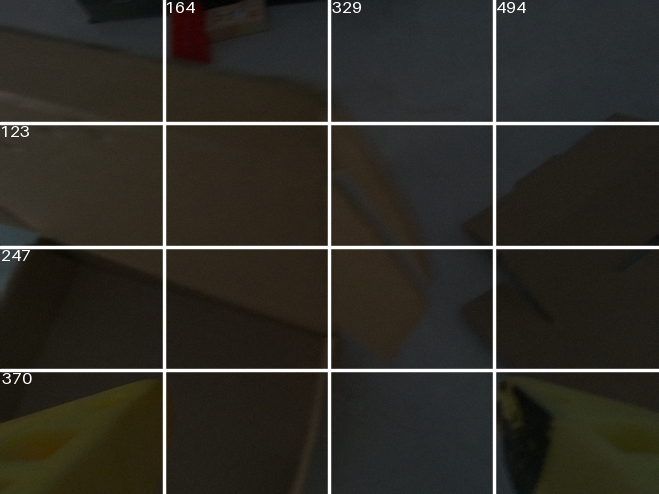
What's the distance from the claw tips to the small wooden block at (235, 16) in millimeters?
393
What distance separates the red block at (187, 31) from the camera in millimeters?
373
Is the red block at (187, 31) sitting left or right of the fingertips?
left
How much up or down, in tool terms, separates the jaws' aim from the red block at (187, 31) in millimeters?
89 up
